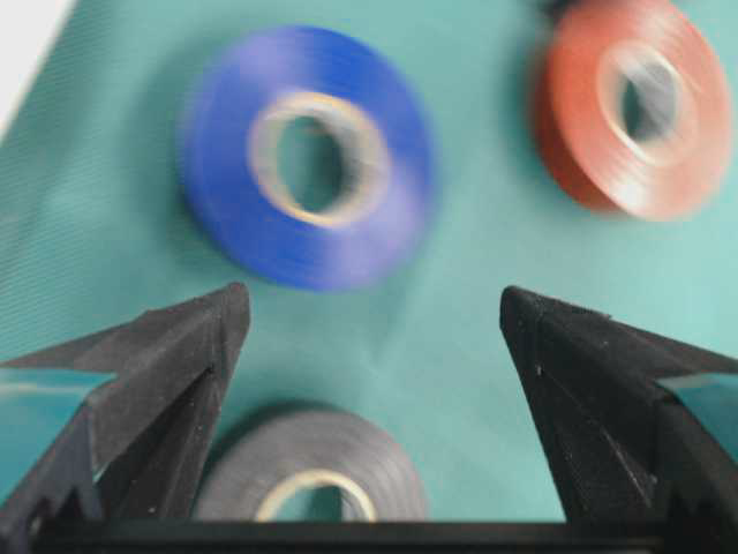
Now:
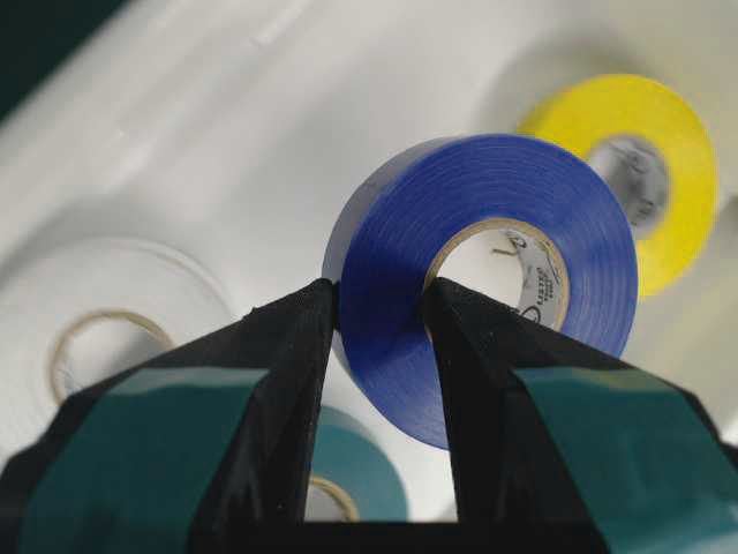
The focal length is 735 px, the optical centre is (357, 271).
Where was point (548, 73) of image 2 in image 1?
out of view
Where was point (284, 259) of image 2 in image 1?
out of view
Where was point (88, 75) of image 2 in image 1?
out of view
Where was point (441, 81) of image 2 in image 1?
out of view
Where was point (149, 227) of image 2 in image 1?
out of view
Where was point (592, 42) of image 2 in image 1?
out of view
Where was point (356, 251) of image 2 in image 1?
moved
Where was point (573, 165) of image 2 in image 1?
moved
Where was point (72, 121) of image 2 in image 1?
out of view
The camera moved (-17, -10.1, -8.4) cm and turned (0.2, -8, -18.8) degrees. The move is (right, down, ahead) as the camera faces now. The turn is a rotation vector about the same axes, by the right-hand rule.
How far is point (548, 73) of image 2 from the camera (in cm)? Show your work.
In image 1: out of view, so can't triangulate
Depth ≈ 25.8 cm
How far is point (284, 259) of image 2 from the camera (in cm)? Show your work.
In image 1: out of view, so can't triangulate
Depth ≈ 24.2 cm
